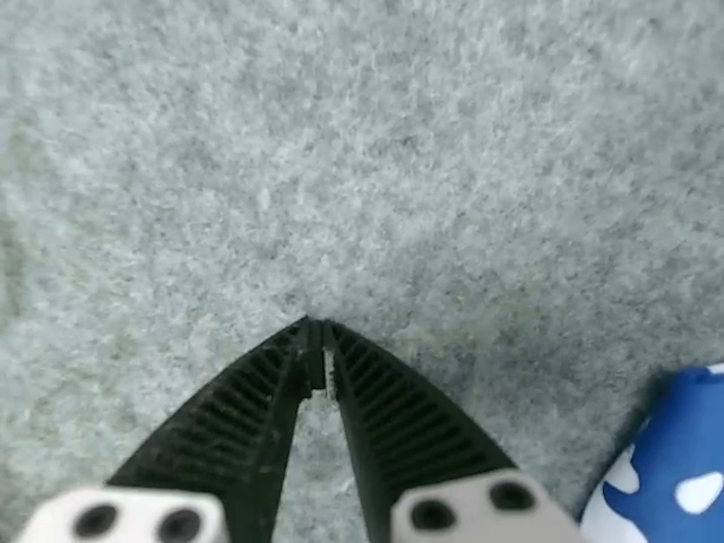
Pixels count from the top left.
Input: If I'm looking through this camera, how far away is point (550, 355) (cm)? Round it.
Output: Depth: 12 cm.
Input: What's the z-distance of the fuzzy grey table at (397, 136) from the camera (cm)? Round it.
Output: About 10 cm from the camera.
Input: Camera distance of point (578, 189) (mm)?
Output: It's about 109 mm away.
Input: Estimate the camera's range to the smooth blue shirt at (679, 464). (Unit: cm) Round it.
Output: Estimated at 11 cm.
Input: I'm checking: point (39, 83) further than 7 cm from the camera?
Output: Yes.
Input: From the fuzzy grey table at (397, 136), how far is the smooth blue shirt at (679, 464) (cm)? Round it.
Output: Looks like 9 cm.
